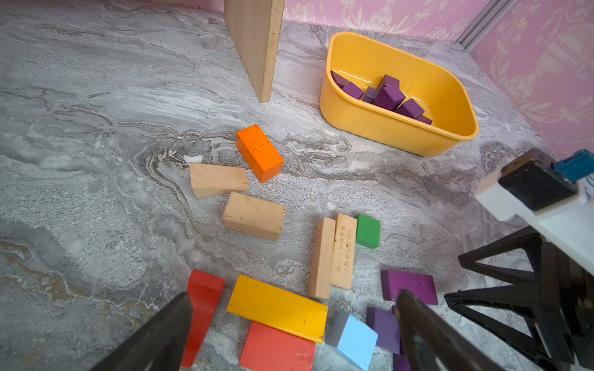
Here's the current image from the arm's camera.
Prompt: From this vantage point, how far off is the surface at (x=351, y=112) in centimeters?
Response: 28.9 cm.

Prompt: Can you tell me whether the yellow block near (x=276, y=308) or the surface at (x=431, y=166) is closer to the camera?
Response: The yellow block near (x=276, y=308).

Prompt: please estimate depth for the surface at (x=367, y=44)
Answer in centimeters.
Response: 35.6 cm.

Prompt: I'd like the distance from the camera to the surface at (x=50, y=122). Answer in centimeters.
Response: 23.1 cm.

Prompt: the camera and the surface at (x=188, y=111) more than 50 cm apart?
Response: No.

Prompt: Tell me which of the surface at (x=58, y=169) and the surface at (x=454, y=86) is more distant from the lens.
Response: The surface at (x=454, y=86).

